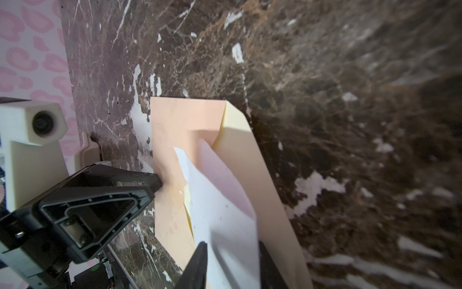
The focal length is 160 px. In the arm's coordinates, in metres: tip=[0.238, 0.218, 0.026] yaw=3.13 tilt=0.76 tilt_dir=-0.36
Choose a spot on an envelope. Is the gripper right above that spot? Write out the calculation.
Envelope: pixel (185, 119)
Going straight down, the gripper lands at: (228, 237)
Offset right in the picture ≈ -0.064 m
Offset up in the picture ≈ 0.058 m
Picture right, in the arm's axes = (cos(yaw), sin(yaw)) = (cos(3.13), sin(3.13)) = (-1.000, 0.012)
Picture up, in the arm's axes = (-sin(yaw), cos(yaw)) = (-0.012, -1.000)
Move = offset right × picture right + offset up × picture up = -0.064 × (-1.000, 0.012) + 0.058 × (-0.012, -1.000) = (0.063, -0.059) m
New position = tip + move = (0.238, 0.218) + (0.063, -0.059) = (0.301, 0.159) m
Length of the move = √(0.063² + (-0.059)²) = 0.086 m
Lined up (within 0.02 m)? 0.086 ≥ 0.02, so no
